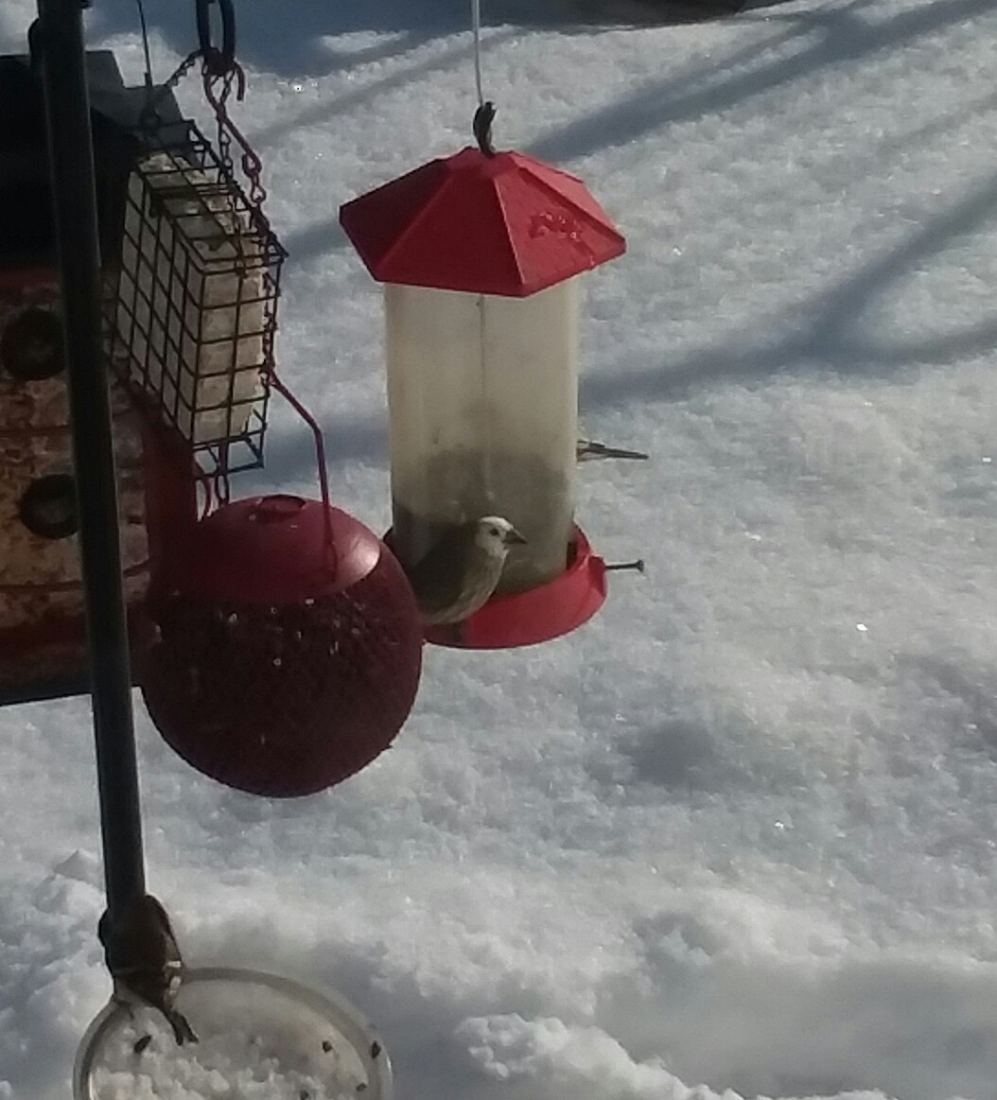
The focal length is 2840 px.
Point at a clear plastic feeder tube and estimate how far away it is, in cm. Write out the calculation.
Position in the image: (484, 419)
Opposite edges: (471, 294), (502, 591)
Size in pixels = sqrt((502 - 471)^2 + (591 - 294)^2) = 299 px
Physical size: about 17.2 cm
Depth = focal length * physical size / size in pixels = 2840 * 17.2 / 299 = 163.4 cm
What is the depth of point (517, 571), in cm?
161.3
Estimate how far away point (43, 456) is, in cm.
156.1
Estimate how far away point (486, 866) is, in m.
1.845
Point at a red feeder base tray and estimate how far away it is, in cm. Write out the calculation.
Position in the image: (533, 608)
Opposite edges: (432, 643), (604, 575)
Size in pixels = sqrt((604 - 432)^2 + (643 - 575)^2) = 185 px
Physical size: about 10.4 cm
Depth = focal length * physical size / size in pixels = 2840 * 10.4 / 185 = 159.7 cm
